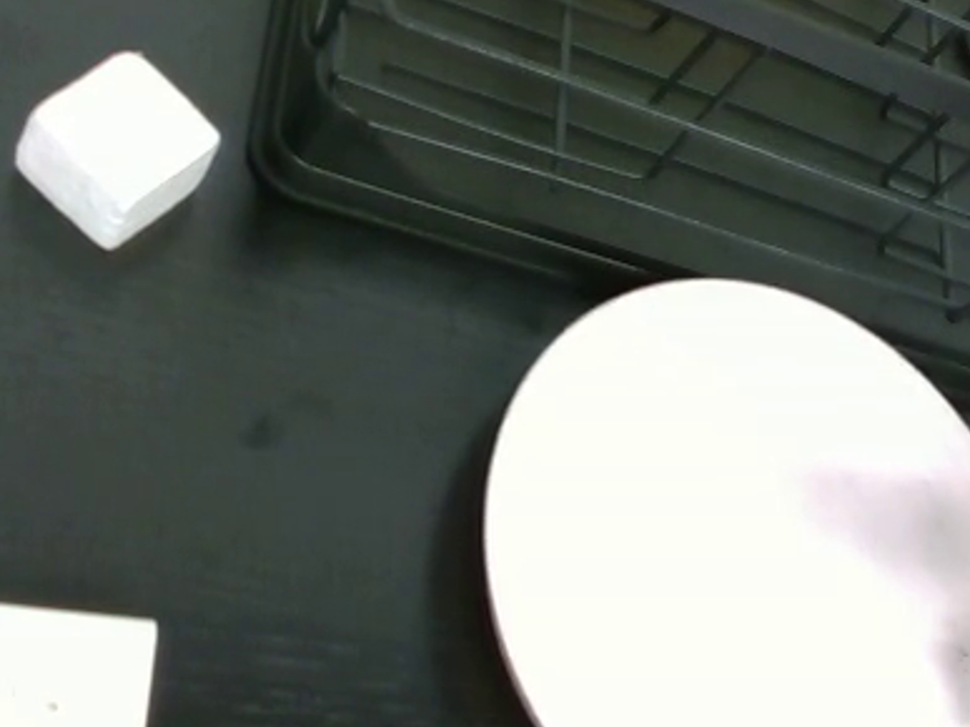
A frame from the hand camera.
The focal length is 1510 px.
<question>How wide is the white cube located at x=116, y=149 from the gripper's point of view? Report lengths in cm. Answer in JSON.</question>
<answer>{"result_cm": 4.7}</answer>
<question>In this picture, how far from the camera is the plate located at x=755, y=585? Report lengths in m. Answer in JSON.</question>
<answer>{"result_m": 0.474}</answer>
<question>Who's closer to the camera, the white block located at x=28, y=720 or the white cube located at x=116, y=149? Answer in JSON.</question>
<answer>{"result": "white block"}</answer>
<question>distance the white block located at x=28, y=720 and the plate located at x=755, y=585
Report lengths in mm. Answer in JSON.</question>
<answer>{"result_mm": 215}</answer>
